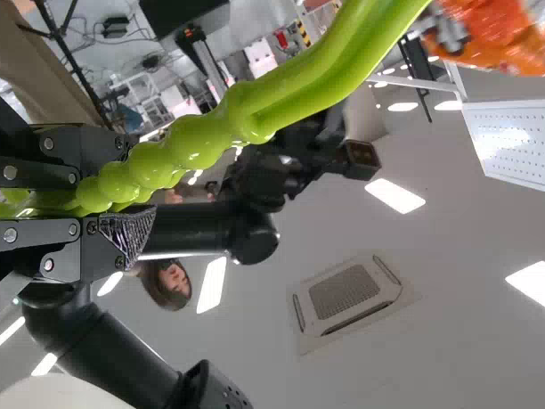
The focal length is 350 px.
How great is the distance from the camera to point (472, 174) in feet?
11.486

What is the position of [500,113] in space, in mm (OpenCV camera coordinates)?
(454, -182, 692)

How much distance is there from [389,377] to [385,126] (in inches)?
181.34

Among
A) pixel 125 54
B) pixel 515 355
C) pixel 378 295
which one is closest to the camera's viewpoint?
pixel 515 355

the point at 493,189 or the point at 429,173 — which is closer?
the point at 493,189

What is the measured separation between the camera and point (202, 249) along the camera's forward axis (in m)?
0.488

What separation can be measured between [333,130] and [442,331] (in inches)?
85.53

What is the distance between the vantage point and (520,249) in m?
2.392

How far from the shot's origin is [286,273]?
349.2cm

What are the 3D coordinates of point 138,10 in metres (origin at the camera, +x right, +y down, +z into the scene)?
(-1.056, -1.534, 2.721)

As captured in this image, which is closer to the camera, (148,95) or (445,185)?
(445,185)

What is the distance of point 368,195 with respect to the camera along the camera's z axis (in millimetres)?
4143

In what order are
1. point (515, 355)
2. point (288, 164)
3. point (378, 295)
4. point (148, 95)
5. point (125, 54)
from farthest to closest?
1. point (148, 95)
2. point (125, 54)
3. point (378, 295)
4. point (515, 355)
5. point (288, 164)

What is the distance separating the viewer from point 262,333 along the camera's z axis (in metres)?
2.868

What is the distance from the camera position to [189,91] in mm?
5785

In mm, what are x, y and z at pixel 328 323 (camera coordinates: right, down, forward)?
(417, 894, 2622)

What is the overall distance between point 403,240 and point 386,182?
4.233ft

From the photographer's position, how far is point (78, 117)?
145.7 centimetres

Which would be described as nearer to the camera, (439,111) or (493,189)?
(493,189)

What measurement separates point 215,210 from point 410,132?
535.5 centimetres

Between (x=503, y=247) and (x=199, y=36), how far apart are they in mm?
2804

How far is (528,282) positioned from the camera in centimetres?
209.8

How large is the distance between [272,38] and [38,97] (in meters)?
5.255
